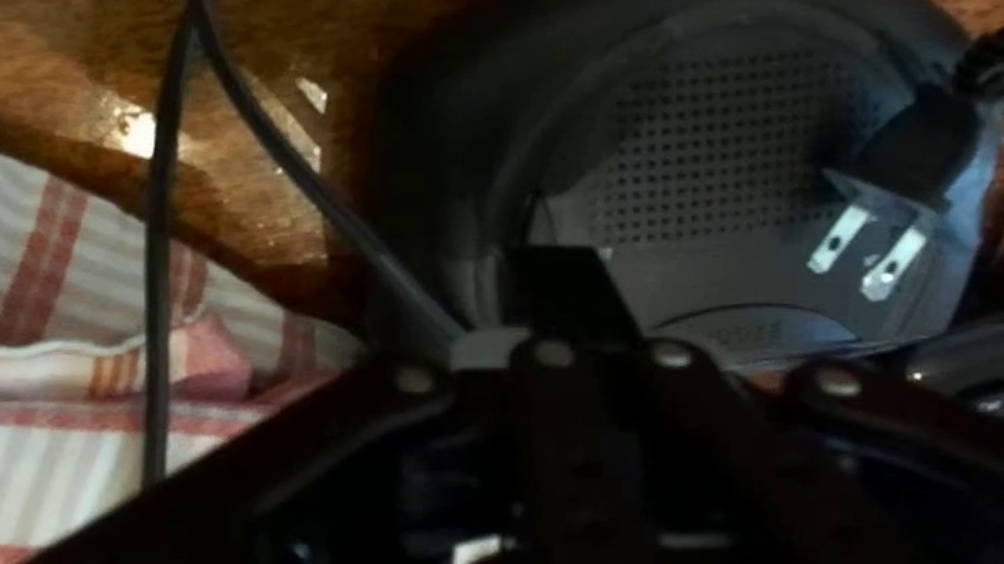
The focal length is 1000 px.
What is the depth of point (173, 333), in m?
0.186
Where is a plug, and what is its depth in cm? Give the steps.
Location: (897, 180)
Opposite edges: (825, 272), (962, 96)
Size in pixels = √((962 − 825)² + (272 − 96)²) = 223 px
True size ≈ 4.2 cm
Distance from the camera = focal length × true size / size in pixels = 1000 × 4.2 / 223 = 18.8 cm
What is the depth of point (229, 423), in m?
0.190
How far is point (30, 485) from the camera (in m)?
0.170
